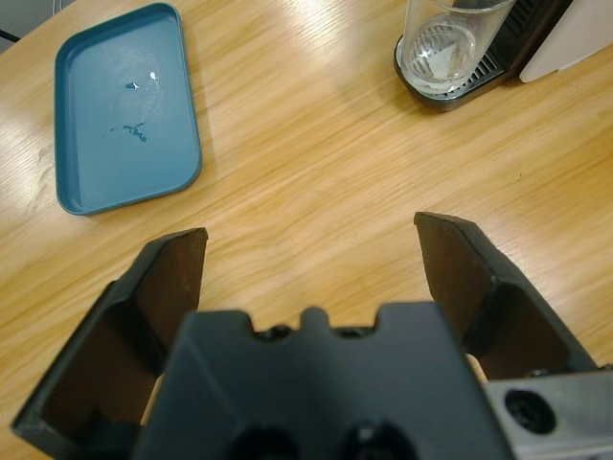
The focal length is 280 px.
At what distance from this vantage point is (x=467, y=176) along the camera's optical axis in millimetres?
263

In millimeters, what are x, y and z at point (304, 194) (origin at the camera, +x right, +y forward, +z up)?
(-9, 282, 54)

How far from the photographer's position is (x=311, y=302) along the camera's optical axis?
26.6cm

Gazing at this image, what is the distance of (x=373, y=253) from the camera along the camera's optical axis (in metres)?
0.265

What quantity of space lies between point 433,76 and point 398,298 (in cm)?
19.1

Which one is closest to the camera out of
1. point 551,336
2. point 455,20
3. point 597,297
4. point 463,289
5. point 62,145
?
point 551,336

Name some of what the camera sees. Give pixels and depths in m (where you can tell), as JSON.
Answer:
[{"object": "clear glass", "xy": [446, 43]}, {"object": "blue tray", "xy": [124, 106], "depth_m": 0.322}]

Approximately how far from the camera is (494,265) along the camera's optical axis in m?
0.077

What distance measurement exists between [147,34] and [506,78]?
39.4 centimetres

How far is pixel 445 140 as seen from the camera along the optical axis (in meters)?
0.270

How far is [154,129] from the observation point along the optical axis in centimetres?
31.2

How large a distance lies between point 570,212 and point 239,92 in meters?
0.340

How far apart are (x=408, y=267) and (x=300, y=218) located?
0.112 m

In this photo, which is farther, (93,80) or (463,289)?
(93,80)

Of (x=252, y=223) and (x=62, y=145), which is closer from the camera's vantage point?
(x=252, y=223)

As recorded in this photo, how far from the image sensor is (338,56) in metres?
0.298

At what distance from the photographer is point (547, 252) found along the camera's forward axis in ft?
0.804

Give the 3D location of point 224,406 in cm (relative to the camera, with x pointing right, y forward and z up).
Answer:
(-1.3, 4.3, -2.4)
